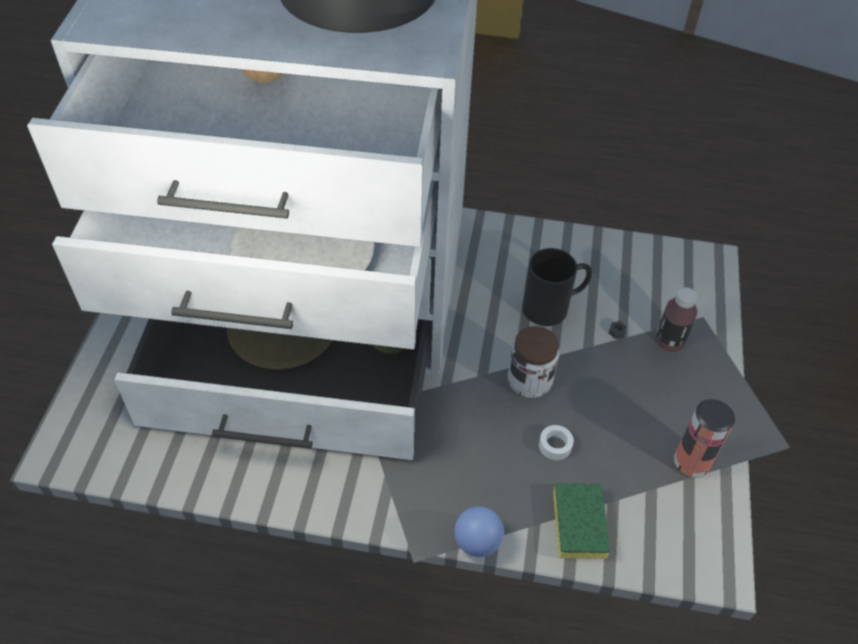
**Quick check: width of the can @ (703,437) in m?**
0.05 metres

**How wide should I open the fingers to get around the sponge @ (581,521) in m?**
0.07 metres

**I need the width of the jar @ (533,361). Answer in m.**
0.07 metres

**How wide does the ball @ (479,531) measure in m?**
0.06 metres

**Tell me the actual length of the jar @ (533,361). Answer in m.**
0.11 metres

